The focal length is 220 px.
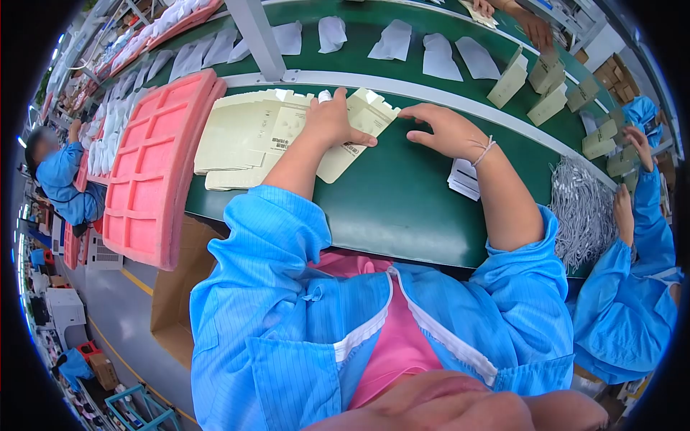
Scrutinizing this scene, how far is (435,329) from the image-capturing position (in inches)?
7.11

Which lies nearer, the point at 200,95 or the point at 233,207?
the point at 233,207

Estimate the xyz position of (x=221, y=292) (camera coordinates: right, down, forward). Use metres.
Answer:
(-0.143, 0.083, 0.202)

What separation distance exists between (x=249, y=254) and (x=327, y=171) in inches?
7.07

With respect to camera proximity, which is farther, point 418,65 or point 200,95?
point 418,65

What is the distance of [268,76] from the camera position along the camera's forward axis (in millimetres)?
367

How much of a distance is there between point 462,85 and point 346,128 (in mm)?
304

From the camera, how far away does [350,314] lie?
23.5 cm

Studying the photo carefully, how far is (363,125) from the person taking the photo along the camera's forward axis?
365mm

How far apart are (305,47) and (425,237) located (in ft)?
1.64

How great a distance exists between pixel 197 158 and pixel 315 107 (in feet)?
0.80

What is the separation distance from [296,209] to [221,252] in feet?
0.39

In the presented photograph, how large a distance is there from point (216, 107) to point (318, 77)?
220mm

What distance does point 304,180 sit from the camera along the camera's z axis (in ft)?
0.95

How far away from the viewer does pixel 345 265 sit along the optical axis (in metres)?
0.44

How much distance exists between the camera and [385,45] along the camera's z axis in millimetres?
373

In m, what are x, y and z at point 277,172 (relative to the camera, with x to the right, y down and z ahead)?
(-0.101, -0.060, 0.283)

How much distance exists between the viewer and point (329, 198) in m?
0.35

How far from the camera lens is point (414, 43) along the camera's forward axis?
1.231 feet

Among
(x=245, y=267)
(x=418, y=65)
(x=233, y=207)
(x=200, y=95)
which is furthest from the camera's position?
(x=418, y=65)

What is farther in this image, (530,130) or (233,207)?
(530,130)

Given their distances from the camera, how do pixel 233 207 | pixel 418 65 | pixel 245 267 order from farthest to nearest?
pixel 418 65 → pixel 233 207 → pixel 245 267

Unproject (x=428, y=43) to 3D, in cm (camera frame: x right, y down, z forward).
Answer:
(17.7, -40.6, 37.6)
